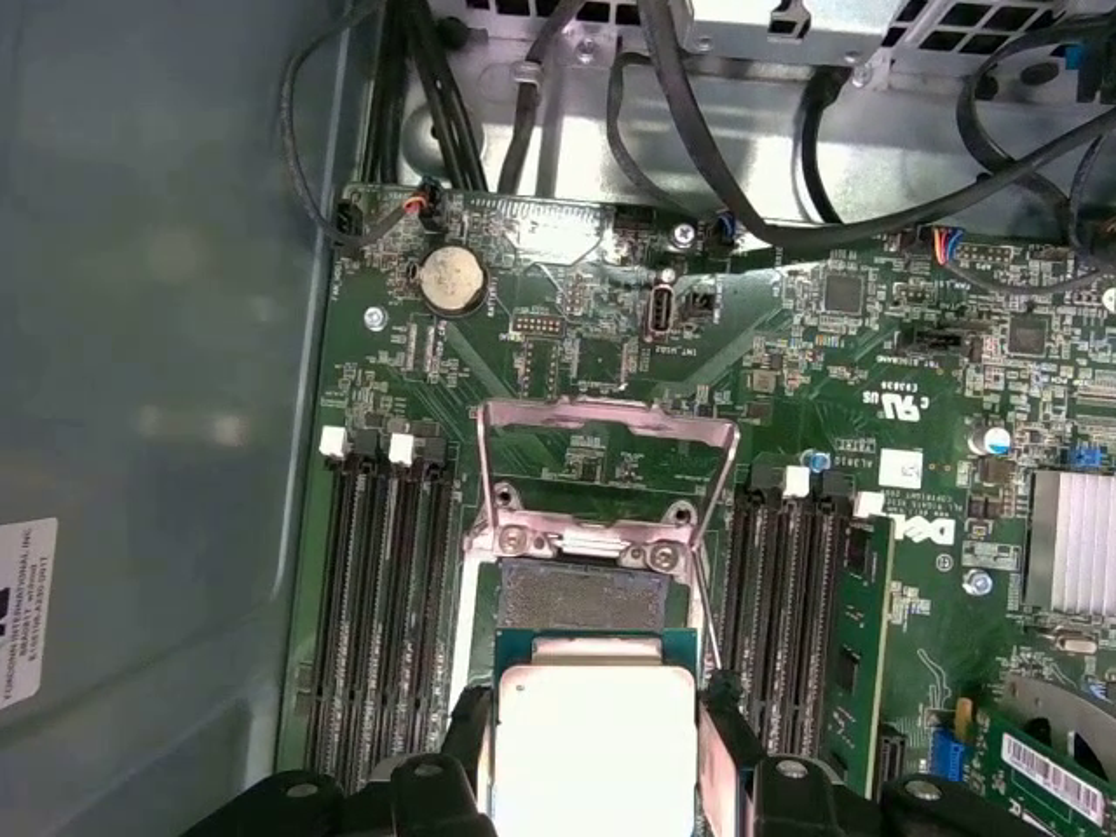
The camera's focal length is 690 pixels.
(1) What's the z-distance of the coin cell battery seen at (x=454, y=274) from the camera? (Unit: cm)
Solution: 21.7 centimeters.
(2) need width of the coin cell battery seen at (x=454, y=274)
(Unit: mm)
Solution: 20 millimeters.
